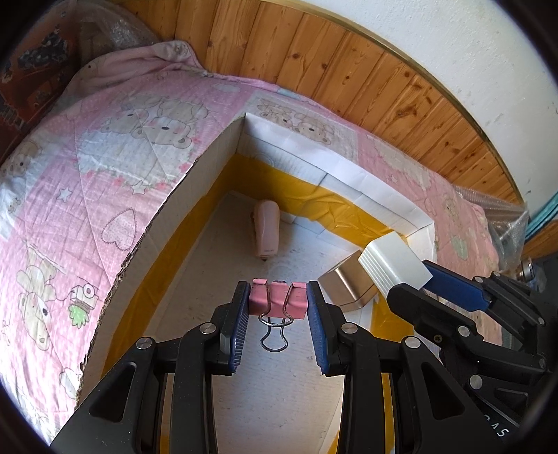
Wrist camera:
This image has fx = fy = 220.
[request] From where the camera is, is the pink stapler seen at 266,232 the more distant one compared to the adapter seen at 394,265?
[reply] yes
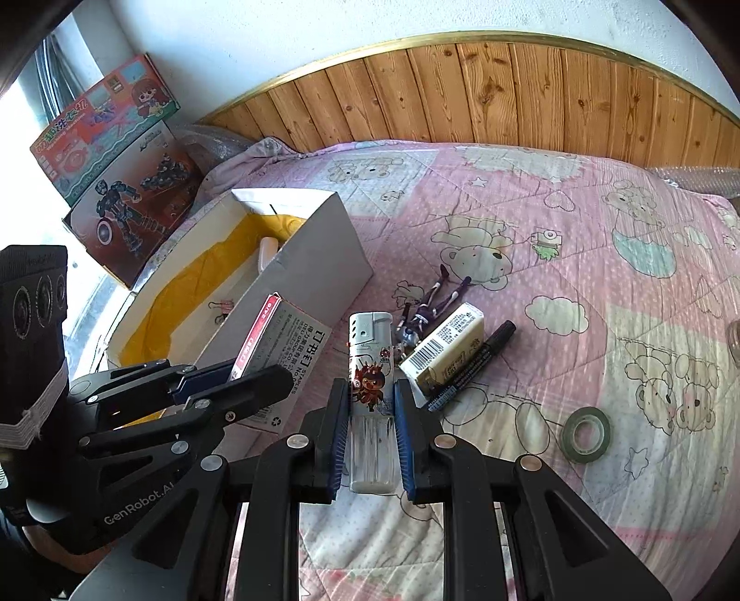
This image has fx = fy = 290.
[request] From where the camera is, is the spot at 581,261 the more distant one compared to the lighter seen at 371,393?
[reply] yes
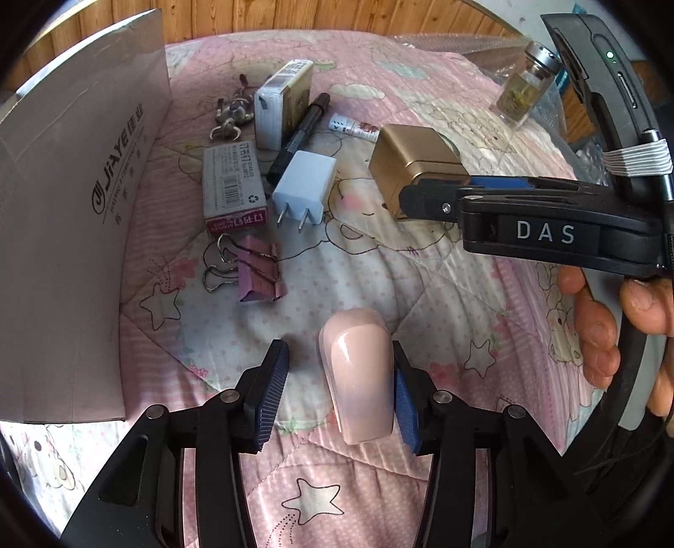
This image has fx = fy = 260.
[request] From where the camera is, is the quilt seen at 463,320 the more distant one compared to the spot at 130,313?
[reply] yes
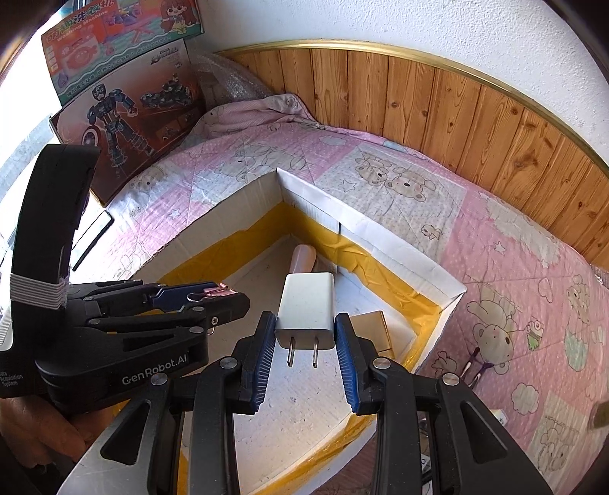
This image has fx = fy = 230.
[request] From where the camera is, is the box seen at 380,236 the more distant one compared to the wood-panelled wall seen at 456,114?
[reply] no
